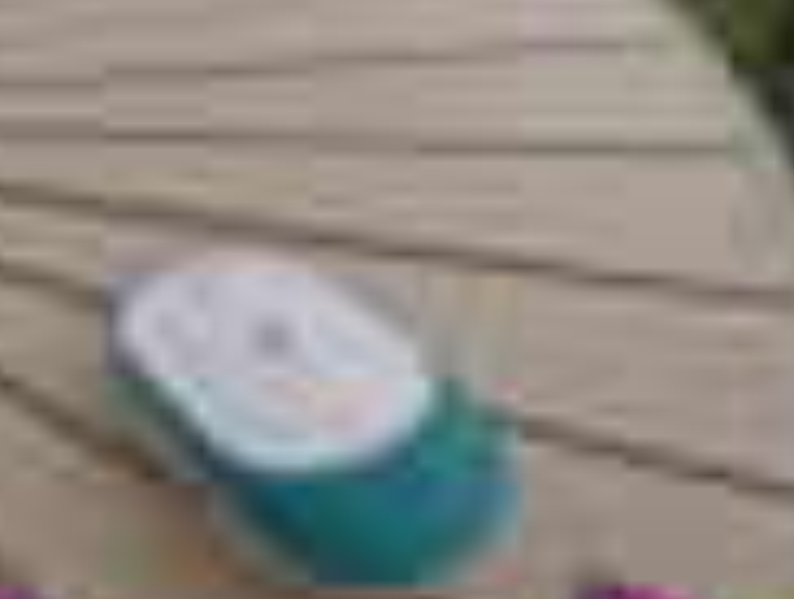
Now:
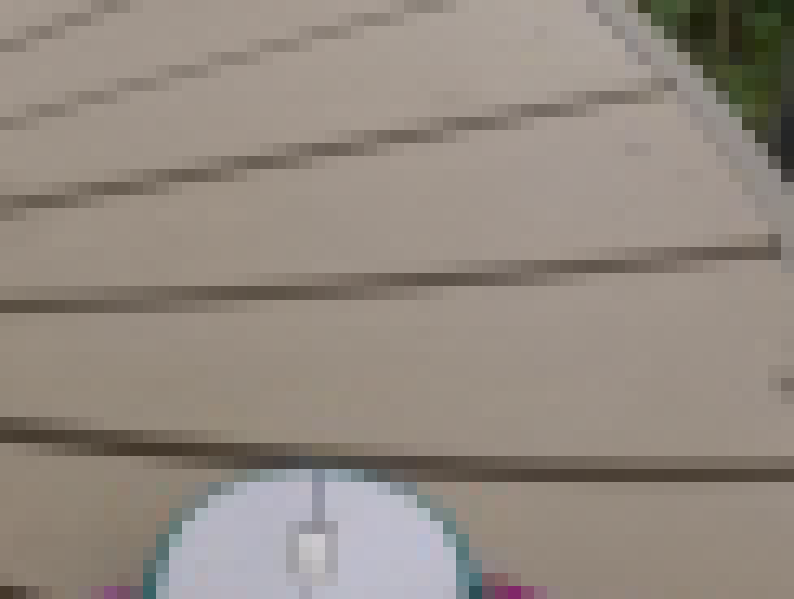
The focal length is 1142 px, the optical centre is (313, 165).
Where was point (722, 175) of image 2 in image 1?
[712, 104]
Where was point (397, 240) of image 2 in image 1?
[455, 120]
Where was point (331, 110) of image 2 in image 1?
[408, 33]
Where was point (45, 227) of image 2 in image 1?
[184, 90]
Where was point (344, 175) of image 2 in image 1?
[417, 76]
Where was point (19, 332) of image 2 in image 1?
[164, 154]
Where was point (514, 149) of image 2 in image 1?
[549, 71]
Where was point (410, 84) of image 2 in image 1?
[470, 21]
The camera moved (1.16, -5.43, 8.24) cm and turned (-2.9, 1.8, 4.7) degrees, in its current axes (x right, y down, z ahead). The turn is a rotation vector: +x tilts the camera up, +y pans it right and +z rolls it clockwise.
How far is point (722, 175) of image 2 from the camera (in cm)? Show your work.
Match in image 1: (712, 104)
Lens distortion: too large to triangulate
Depth by eye ~ 29.9 cm
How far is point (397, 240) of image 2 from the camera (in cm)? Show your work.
Match in image 1: (455, 120)
Lens distortion: small
Without the rotation = (455, 120) rotated by (2.9, -1.8, -4.7) degrees = (413, 52)
Parallax in y = 52 - 240 = -188 px
Pixels from centre = 52 - 165 = -113 px
Depth = (focal length * move down - pixels from centre * move ahead) / parallax = (1142 * (-5.43) - (-113) * 8.24) / (-188) = (-6201.06 - (-931.12)) / (-188) = -5269.94 / (-188) = 28.0 cm
